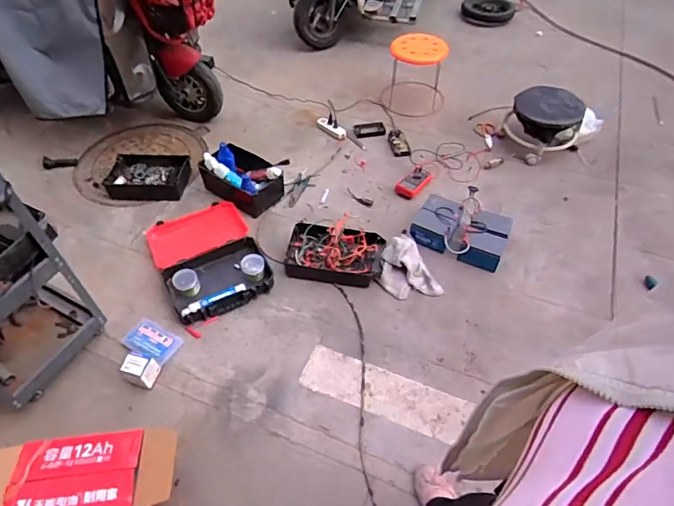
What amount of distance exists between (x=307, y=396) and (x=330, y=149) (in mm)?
1134

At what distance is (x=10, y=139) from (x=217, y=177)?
1.141 metres

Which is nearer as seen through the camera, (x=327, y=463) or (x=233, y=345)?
(x=327, y=463)

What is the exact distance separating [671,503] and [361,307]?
140.1 cm

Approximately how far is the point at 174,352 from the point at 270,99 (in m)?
1.374

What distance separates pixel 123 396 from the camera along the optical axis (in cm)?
137.5

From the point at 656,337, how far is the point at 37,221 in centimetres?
189.5

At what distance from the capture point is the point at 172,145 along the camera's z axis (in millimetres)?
2122

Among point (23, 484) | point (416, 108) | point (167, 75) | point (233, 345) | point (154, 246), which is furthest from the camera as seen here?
point (416, 108)

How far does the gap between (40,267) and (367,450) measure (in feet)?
3.293

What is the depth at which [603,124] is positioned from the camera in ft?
7.285

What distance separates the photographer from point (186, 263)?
1.646 m

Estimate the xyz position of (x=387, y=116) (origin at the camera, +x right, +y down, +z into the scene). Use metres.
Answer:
(0.239, -0.647, 2.212)

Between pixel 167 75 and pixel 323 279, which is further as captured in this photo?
pixel 167 75

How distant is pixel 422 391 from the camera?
4.642ft

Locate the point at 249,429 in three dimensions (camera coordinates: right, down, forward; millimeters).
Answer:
(-250, 506, 1336)

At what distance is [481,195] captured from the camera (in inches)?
74.38

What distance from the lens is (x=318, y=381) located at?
1.437 m

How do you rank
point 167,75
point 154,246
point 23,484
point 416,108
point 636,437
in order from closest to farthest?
1. point 636,437
2. point 23,484
3. point 154,246
4. point 167,75
5. point 416,108

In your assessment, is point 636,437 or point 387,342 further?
point 387,342

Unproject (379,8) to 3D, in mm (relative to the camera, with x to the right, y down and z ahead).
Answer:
(233, -1350, 2569)

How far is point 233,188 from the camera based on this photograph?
181.1cm

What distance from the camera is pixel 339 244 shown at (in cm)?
168.3
